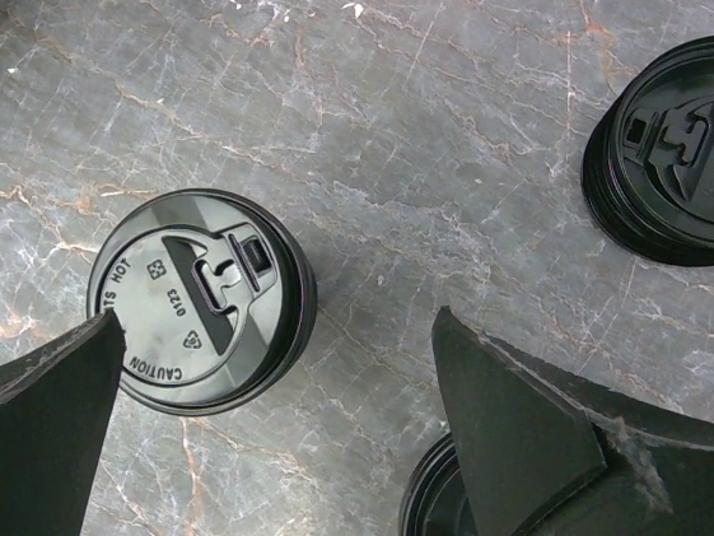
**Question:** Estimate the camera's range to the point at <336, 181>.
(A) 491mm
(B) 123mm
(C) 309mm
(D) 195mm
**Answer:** C

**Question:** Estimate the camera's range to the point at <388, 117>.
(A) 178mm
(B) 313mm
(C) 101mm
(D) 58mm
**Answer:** B

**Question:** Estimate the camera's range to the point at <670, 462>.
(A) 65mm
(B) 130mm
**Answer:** A

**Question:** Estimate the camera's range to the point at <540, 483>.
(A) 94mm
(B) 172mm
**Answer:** A

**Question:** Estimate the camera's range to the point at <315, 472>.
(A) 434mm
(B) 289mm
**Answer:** B

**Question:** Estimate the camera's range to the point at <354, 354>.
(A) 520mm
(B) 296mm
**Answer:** B

